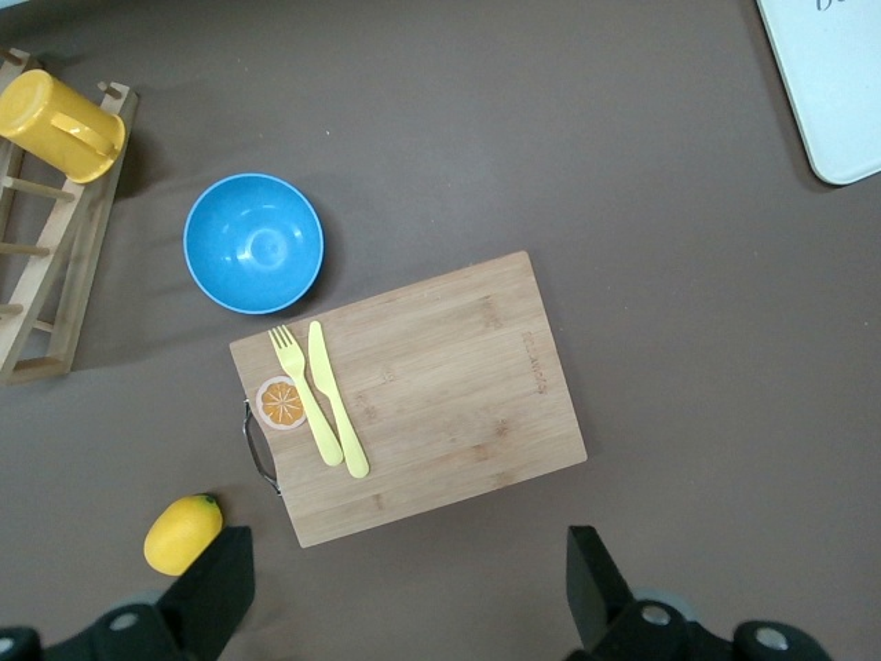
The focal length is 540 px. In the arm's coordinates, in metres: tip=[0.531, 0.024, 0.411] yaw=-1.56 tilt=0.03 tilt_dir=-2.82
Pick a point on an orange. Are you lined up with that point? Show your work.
Orange: pixel (280, 406)
Spot straight below the gripper: (432, 352)
Error right in the picture ≈ -0.161 m
Error up in the picture ≈ -0.053 m
Picture right, in the arm's axes = (cos(yaw), sin(yaw)) = (cos(-1.56), sin(-1.56)) = (0.011, -1.000)
Picture up, in the arm's axes = (-sin(yaw), cos(yaw)) = (1.000, 0.011)
Move = error right × picture right + error up × picture up = -0.161 × (0.011, -1.000) + (-0.053) × (1.000, 0.011) = (-0.055, 0.160) m
New position = tip + move = (0.531, 0.024) + (-0.055, 0.160) = (0.476, 0.184) m
Length of the move = √((-0.055)² + 0.160²) = 0.169 m
Lined up (within 0.02 m)? 0.169 ≥ 0.02, so no
